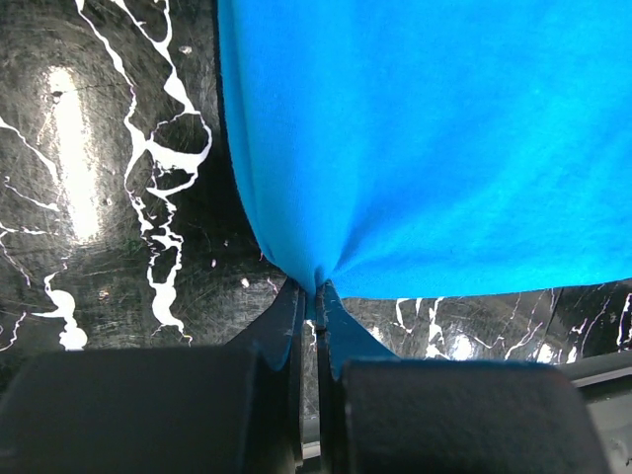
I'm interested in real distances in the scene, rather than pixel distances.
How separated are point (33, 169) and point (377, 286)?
12.0 cm

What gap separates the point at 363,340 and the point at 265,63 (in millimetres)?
81

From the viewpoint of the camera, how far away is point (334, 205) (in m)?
0.121

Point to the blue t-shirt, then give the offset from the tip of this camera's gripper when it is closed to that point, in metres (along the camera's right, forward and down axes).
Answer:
(425, 148), offset (0.038, -0.019, -0.051)

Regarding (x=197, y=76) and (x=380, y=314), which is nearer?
(x=197, y=76)

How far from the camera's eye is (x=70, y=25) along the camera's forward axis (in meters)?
0.105

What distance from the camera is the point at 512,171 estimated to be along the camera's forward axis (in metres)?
0.145

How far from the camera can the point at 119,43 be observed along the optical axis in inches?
4.33

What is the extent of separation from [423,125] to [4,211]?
0.135 metres

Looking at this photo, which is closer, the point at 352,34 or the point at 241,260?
the point at 352,34

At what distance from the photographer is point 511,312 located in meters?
0.211

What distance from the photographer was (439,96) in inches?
4.98

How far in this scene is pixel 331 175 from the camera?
11.9 centimetres

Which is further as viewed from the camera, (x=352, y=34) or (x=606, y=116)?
(x=606, y=116)

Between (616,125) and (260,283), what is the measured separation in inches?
6.38

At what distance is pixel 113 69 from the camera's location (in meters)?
0.112

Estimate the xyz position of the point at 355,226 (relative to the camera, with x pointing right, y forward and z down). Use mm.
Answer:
(13, 127, -5)

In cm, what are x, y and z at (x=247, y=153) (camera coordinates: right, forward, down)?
(-2.2, 12.2, -2.8)
